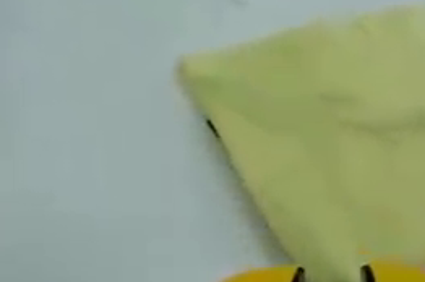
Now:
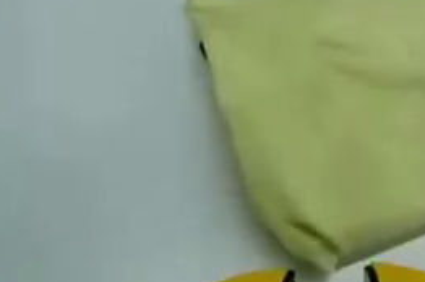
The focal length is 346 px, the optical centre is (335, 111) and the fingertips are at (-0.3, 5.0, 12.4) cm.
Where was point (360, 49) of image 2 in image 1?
[361, 96]
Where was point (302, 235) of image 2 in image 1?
out of view
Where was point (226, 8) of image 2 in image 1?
[225, 77]
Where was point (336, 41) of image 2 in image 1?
[338, 93]
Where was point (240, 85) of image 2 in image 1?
[260, 162]
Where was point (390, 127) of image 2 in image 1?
[400, 175]
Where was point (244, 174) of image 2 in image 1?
[287, 251]
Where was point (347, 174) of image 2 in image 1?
[371, 229]
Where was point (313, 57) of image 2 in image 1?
[320, 116]
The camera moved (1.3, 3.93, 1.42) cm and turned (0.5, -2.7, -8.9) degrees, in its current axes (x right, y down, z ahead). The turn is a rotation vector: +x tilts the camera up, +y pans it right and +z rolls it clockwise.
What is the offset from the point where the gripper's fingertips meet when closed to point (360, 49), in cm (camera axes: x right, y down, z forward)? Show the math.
Match in image 1: (361, 96)
Lens distortion: small
With the camera's turn undone = (361, 96) rotated by (-0.5, 2.7, 8.9) degrees = (379, 104)
Parallax in y = 104 - 49 = 55 px
Pixels from centre = 104 - 111 = -7 px
Depth = (focal length * move down - pixels from centre * move ahead) / parallax = (346 * 3.93 - (-7) * 1.42) / 55 = (1359.78 - (-9.94)) / 55 = 1369.72 / 55 = 24.9 cm
Right of the camera = (x - centre x) * depth / focal length = (360 - 335) * 24.9 / 346 = 1.8 cm
Down from the camera = (y - centre y) * depth / focal length = (49 - 111) * 24.9 / 346 = -4.5 cm
Offset = (right, down, depth) - fingertips = (1.8, -4.5, 24.9) - (-0.3, 5.0, 12.4) = (2.1, -9.5, 12.5) cm
Between the fingers? no
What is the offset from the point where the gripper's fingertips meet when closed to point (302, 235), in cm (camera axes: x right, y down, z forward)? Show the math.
Match in image 1: out of view, so can't triangulate
Depth ~ 13.6 cm
Right of the camera ~ -1.4 cm
Down from the camera ~ 5.2 cm
Offset = (right, down, depth) - fingertips = (-1.4, 5.2, 13.6) - (-0.3, 5.0, 12.4) = (-1.1, 0.2, 1.2) cm
Between the fingers? maybe
